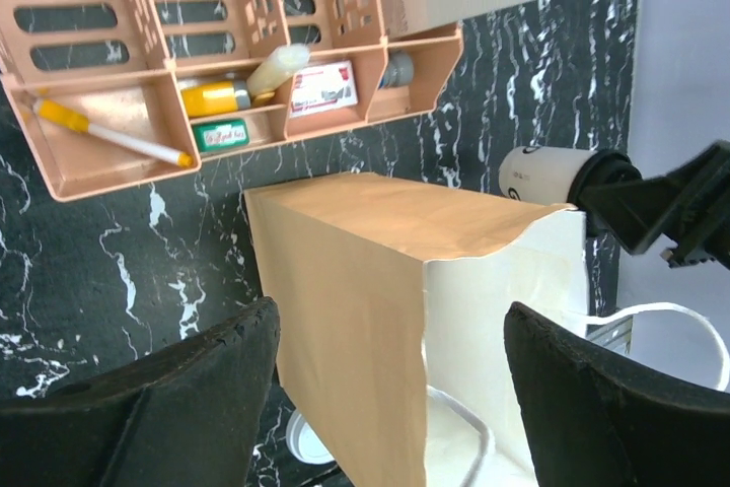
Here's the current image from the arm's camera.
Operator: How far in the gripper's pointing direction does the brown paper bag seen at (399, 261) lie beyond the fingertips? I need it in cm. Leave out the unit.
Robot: 4
